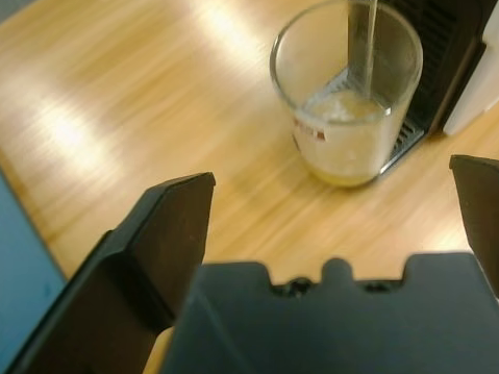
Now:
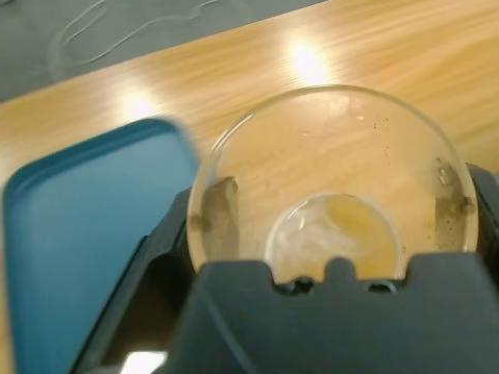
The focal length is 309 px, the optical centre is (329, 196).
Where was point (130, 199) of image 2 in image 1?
out of view
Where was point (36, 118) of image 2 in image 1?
out of view
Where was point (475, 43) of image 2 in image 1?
out of view
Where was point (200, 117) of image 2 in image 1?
[0, 119]
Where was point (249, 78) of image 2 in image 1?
[47, 60]
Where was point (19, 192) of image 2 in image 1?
out of view
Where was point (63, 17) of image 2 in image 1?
out of view
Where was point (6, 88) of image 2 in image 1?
out of view
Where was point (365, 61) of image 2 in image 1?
[174, 7]
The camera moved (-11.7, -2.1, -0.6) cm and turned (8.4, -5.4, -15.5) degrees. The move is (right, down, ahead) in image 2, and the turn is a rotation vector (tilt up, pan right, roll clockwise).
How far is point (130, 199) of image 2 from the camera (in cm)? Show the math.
Match in image 1: out of view, so can't triangulate
Depth ≈ 27.1 cm
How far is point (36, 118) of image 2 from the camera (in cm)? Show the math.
Match in image 1: out of view, so can't triangulate
Depth ≈ 31.9 cm
